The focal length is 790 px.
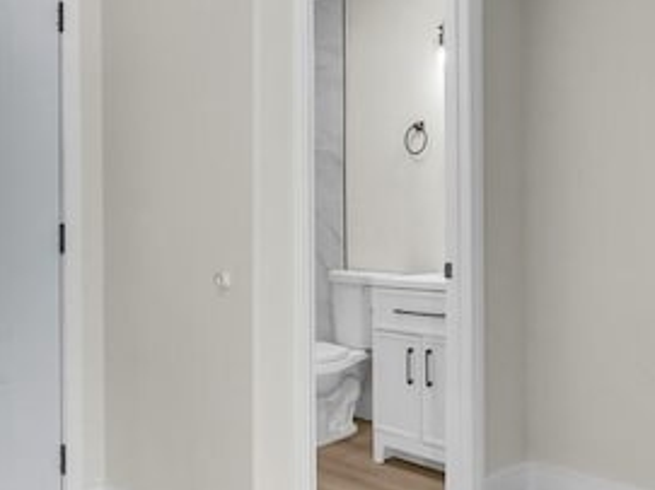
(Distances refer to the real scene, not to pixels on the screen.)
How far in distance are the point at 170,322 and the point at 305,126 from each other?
0.85 meters

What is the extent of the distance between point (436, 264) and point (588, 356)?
3.71 ft

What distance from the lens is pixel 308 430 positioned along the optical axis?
251cm

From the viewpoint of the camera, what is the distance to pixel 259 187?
2.37m

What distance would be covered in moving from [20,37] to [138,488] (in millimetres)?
1715

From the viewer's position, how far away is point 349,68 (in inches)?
179

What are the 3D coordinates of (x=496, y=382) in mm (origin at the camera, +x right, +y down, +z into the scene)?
(706, 571, 3203)

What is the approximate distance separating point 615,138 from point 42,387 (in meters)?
2.39

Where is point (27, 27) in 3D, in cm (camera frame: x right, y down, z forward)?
(-109, -80, 301)

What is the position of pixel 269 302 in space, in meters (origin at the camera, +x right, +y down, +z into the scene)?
(-0.17, 0.18, 2.40)

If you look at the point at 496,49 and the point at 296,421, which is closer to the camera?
the point at 296,421

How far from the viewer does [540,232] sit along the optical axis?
3262 millimetres

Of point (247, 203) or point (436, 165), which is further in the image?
point (436, 165)

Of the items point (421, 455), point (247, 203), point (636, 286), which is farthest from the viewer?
point (421, 455)

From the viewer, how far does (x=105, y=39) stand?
3156 millimetres

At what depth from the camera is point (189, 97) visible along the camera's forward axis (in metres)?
2.67

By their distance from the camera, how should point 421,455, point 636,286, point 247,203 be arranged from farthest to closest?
point 421,455, point 636,286, point 247,203

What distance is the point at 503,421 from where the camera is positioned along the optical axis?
10.6 ft

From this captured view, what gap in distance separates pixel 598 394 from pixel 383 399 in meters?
1.12

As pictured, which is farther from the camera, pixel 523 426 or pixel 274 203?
pixel 523 426

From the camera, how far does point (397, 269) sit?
4.25 meters

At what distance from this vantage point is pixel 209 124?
8.42 ft

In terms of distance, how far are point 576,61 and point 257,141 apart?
1501 millimetres
